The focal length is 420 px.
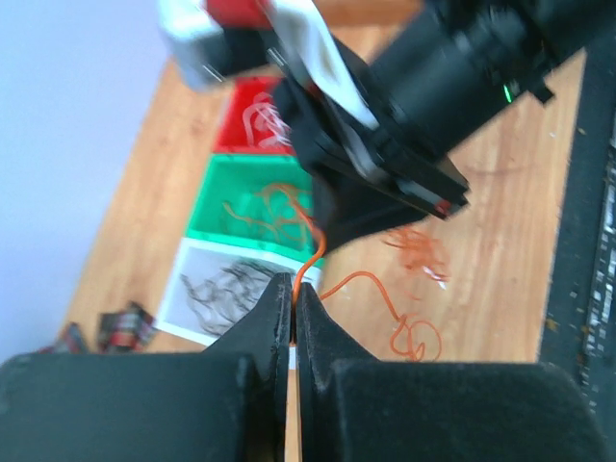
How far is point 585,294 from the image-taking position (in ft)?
1.325

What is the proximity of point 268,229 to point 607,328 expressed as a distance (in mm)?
395

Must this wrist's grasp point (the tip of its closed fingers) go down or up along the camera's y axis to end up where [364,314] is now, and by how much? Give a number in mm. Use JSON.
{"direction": "down", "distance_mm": 77}

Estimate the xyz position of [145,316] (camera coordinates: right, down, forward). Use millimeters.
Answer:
(-247, 130, 622)

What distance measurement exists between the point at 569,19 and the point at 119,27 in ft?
2.546

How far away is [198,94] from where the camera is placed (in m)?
0.749

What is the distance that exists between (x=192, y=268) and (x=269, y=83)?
0.274 meters

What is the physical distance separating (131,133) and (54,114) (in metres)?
0.145

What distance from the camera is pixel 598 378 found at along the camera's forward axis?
0.377 m

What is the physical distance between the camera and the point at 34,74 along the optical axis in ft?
2.019

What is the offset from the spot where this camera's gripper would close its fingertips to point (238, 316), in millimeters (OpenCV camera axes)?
(-88, 93, 398)

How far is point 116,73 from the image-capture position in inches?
28.86

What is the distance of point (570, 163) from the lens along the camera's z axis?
449 mm

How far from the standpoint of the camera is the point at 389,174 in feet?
0.588

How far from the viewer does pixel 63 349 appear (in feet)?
2.170

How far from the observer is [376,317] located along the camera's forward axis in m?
0.479

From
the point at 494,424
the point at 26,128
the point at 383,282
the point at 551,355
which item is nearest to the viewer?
the point at 494,424

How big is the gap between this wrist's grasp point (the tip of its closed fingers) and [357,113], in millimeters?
68

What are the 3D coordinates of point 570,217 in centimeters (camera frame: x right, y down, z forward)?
(26.9, -1.4, 43.1)

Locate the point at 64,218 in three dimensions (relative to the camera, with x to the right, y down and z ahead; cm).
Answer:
(-41.0, -2.2, 68.5)

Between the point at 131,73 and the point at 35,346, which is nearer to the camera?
the point at 35,346

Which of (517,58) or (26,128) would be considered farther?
(26,128)

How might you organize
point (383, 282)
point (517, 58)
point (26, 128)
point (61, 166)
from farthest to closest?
point (61, 166) → point (26, 128) → point (383, 282) → point (517, 58)

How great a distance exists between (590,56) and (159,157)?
25.36 inches

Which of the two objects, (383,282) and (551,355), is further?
(383,282)

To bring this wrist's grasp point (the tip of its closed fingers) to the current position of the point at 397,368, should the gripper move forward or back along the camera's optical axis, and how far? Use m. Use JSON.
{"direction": "back", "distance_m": 0.115}

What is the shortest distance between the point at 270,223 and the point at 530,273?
322 millimetres
